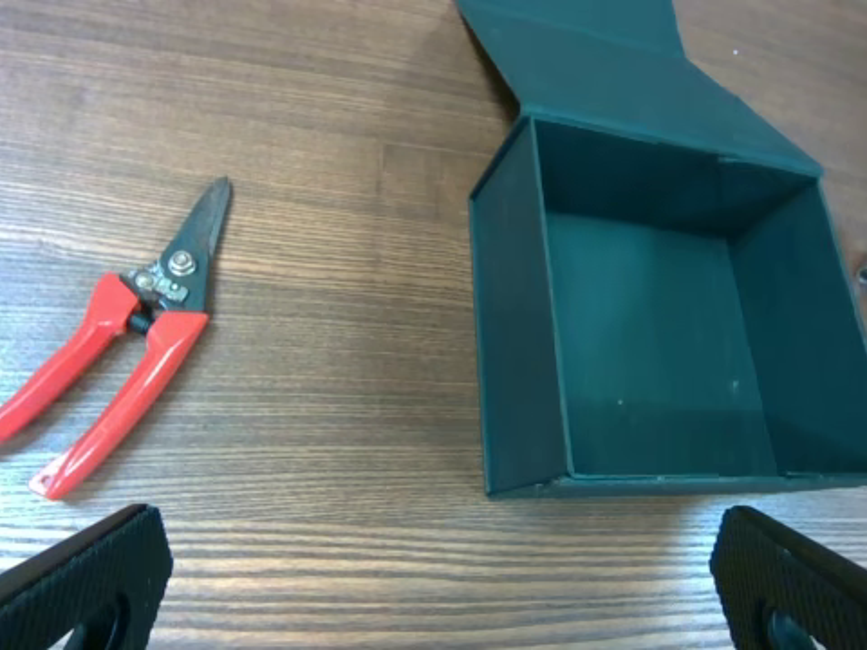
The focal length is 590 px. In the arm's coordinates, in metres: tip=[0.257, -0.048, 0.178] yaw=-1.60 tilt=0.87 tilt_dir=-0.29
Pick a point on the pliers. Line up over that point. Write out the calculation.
Pliers: pixel (149, 300)
Where the gripper would land: (315, 546)
Offset right in the image ≈ -0.087 m
Offset up in the image ≈ 0.106 m
Image right, in the arm's axes = (cos(yaw), sin(yaw)) = (cos(-1.60), sin(-1.60)) = (-0.029, -1.000)
Image up, in the arm's axes = (-sin(yaw), cos(yaw)) = (1.000, -0.029)
Move = offset right × image right + offset up × image up = -0.087 × (-0.029, -1.000) + 0.106 × (1.000, -0.029) = (0.109, 0.084) m
New position = tip + move = (0.257, -0.048) + (0.109, 0.084) = (0.366, 0.036) m
Length of the move = √(0.109² + 0.084²) = 0.138 m
Lined up already (within 0.02 m)? 0.138 ≥ 0.02, so no
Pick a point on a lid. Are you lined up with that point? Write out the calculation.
Lid: pixel (586, 55)
Where the gripper would land: (315, 546)
Offset right in the image ≈ 0.150 m
Offset up in the image ≈ 0.317 m
Image right, in the arm's axes = (cos(yaw), sin(yaw)) = (cos(-1.60), sin(-1.60)) = (-0.029, -1.000)
Image up, in the arm's axes = (-sin(yaw), cos(yaw)) = (1.000, -0.029)
Move = offset right × image right + offset up × image up = 0.150 × (-0.029, -1.000) + 0.317 × (1.000, -0.029) = (0.313, -0.159) m
New position = tip + move = (0.257, -0.048) + (0.313, -0.159) = (0.570, -0.207) m
Length of the move = √(0.313² + (-0.159)²) = 0.351 m
Lined up (within 0.02 m)? 0.351 ≥ 0.02, so no
